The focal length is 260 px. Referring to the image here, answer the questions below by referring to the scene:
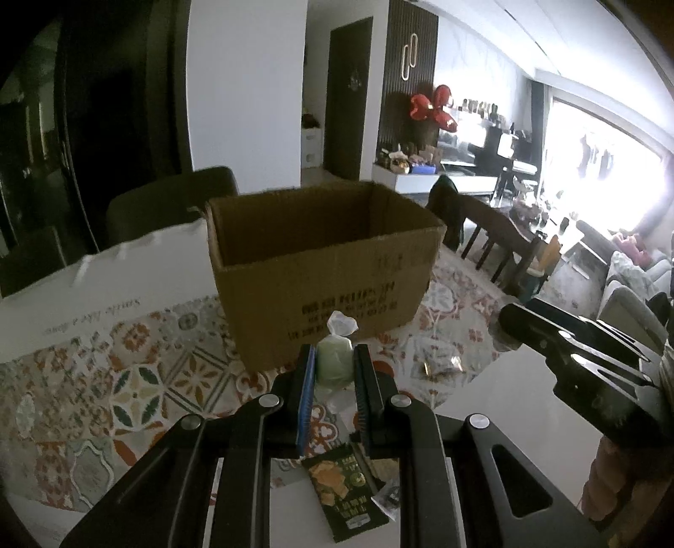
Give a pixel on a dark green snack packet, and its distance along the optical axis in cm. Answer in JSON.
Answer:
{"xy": [341, 489], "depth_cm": 17.9}

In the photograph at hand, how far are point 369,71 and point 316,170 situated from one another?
1.632 metres

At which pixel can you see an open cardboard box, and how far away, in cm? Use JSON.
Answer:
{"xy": [324, 269], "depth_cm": 21.4}

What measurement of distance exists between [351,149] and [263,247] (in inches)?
113.70

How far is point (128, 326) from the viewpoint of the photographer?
0.999 ft

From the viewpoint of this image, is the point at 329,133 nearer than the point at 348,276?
No

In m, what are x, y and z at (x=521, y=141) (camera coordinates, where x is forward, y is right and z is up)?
(2.834, 3.002, 2.312)

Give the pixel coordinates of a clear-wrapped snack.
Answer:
(440, 362)

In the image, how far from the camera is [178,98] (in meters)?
0.801

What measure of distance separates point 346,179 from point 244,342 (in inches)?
124.18

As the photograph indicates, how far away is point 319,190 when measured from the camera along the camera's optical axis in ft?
1.054

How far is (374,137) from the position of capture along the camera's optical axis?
7.551 feet

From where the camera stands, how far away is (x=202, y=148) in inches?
40.70

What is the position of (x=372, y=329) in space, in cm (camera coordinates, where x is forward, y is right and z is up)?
(31.5, 4.7, -5.2)

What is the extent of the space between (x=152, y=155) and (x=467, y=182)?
123.63 inches

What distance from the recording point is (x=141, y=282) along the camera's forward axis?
0.382 m

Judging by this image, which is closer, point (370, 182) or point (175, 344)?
point (175, 344)

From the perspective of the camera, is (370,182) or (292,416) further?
(370,182)

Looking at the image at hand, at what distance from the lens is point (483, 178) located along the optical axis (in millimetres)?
2783

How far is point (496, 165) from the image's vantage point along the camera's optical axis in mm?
2845
